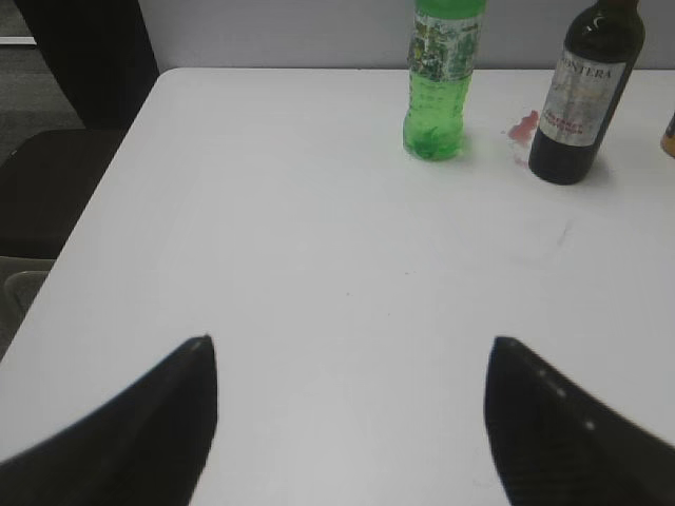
### For alignment with the bottle @ (x=605, y=37), how should the TCP move across and up or down in its own frame?
198 mm to the right and 76 mm up should do it.

### would 500 mm of forward travel leave the gripper short of the bottle @ (x=605, y=37)
No.

